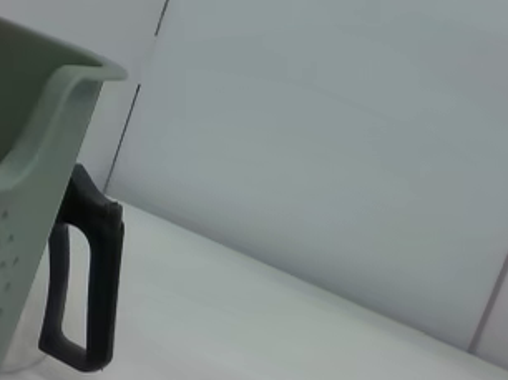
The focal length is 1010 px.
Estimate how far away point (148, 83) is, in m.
0.980
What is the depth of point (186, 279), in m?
0.809
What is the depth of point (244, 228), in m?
0.949
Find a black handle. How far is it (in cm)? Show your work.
Pixel: (88, 209)
Opposite edges: (74, 368), (91, 181)
Size in pixels = sqrt((91 - 74)^2 + (368 - 181)^2) = 188 px
True size ≈ 9.9 cm
Depth = focal length * true size / size in pixels = 1010 * 9.9 / 188 = 53.2 cm
